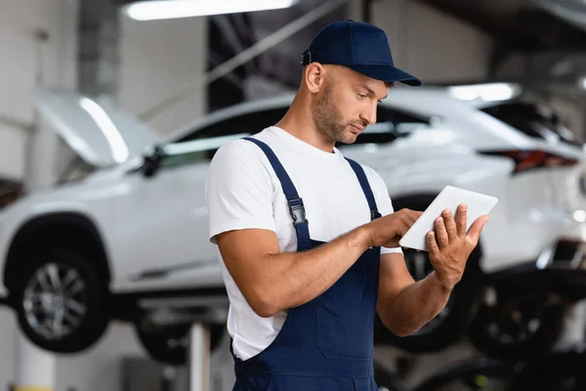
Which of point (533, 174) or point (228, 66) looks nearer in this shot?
point (533, 174)

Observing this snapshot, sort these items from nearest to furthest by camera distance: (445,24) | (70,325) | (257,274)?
(257,274)
(70,325)
(445,24)

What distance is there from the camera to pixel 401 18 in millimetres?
12039

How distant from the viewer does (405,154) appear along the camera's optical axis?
5.30 metres

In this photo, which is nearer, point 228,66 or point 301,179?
point 301,179

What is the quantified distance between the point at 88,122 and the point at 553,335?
3057 mm

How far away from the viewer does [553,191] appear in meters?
5.06

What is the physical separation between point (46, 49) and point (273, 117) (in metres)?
3.65

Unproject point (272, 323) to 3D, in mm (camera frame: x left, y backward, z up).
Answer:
(38, -1983, -242)

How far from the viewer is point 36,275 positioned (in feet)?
20.3

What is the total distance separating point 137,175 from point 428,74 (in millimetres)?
6822

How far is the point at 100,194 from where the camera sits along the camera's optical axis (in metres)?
6.12

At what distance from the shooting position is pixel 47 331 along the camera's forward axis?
6.12 meters

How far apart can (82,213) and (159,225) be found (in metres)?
0.57

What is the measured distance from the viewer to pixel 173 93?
972 centimetres

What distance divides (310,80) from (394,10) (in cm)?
1010

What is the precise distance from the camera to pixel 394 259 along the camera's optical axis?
7.14ft

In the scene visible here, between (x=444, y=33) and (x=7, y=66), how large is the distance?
19.6 feet

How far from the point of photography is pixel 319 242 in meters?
2.01

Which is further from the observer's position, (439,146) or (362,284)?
(439,146)

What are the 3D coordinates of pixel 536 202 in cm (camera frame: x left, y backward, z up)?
(-118, -507, -4)

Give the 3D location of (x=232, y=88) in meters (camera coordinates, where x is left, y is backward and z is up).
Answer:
(0.57, -9.97, 1.02)

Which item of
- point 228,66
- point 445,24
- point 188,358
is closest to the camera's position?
point 188,358
